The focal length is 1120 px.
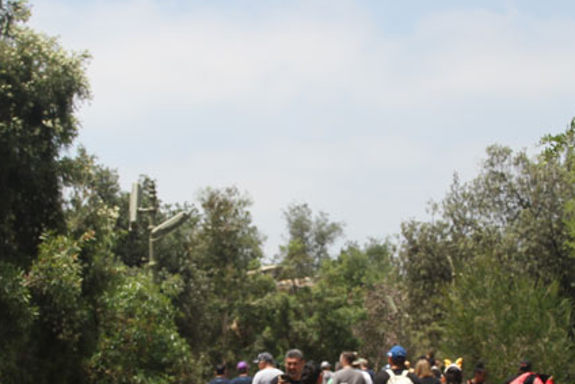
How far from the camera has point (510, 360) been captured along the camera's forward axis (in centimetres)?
2209

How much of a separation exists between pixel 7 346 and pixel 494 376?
1402 cm

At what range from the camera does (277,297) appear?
119ft

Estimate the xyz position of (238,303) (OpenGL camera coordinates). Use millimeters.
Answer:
(-1442, -3258, -32734)

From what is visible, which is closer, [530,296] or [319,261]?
[530,296]

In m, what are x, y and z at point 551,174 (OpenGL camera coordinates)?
(8.63, 0.57, -36.61)

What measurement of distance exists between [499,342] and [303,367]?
11228 millimetres

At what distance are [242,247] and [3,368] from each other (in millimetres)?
24845

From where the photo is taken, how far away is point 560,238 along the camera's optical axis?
3563cm

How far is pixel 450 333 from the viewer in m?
23.5

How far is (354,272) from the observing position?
76.8 metres

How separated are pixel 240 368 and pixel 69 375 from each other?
3978 millimetres

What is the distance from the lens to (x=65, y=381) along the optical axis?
11.8 meters

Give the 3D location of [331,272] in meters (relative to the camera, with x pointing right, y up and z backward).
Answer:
(1.91, -3.48, -48.50)

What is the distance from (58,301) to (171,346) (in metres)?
2.97

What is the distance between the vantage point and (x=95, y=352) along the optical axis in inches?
473

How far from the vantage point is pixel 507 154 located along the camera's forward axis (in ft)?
125

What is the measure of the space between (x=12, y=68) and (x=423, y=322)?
83.7 ft

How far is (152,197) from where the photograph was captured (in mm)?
28842
